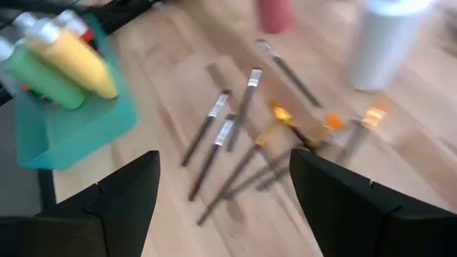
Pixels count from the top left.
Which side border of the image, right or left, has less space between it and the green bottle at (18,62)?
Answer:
Left
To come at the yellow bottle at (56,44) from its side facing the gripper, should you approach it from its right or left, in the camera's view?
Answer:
Right
